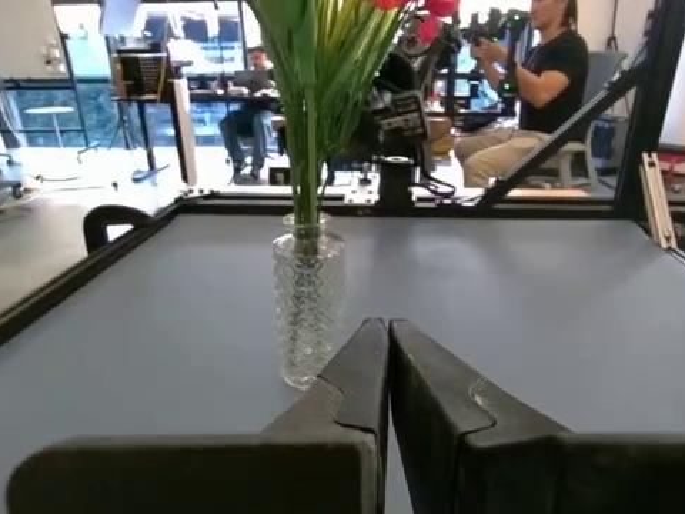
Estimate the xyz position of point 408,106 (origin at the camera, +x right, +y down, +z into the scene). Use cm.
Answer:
(7.5, -17.1, 52.5)

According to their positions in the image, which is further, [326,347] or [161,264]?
[161,264]

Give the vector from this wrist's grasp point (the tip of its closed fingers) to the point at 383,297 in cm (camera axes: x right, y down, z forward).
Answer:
(3.3, 2.4, 38.9)

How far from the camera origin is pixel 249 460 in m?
0.04

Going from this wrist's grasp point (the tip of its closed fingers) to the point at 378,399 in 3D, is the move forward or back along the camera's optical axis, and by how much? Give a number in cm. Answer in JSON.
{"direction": "back", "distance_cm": 4.2}

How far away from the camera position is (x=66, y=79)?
4.11 meters

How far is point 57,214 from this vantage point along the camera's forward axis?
10.751 feet

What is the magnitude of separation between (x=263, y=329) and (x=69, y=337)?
7.17 inches

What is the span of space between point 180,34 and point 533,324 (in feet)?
13.83

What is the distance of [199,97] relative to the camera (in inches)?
149.10

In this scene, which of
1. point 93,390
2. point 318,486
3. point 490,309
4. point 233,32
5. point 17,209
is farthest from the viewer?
point 233,32

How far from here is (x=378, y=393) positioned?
0.07 meters

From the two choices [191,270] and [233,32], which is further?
[233,32]

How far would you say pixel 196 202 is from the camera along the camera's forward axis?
774 millimetres

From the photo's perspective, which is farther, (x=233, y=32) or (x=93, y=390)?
(x=233, y=32)

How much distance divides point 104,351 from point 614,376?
17.08 inches

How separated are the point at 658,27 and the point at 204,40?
3918 mm

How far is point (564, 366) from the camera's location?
0.38 meters

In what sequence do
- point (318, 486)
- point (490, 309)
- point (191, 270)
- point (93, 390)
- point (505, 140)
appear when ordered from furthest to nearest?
point (505, 140) > point (191, 270) > point (490, 309) > point (93, 390) > point (318, 486)

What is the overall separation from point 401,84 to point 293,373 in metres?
0.37

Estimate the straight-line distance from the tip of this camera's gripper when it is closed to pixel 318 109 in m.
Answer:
0.20

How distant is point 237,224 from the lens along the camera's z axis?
71.6cm

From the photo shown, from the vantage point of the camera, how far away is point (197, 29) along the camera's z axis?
3853 mm

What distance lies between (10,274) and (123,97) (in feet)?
6.35

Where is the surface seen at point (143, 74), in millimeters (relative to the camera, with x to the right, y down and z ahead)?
(-1583, -1446, 3669)

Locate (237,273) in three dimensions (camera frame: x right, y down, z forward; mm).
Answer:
(-126, 20, 557)

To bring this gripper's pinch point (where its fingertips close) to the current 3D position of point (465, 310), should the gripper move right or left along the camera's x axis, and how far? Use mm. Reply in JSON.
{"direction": "right", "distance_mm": 115}
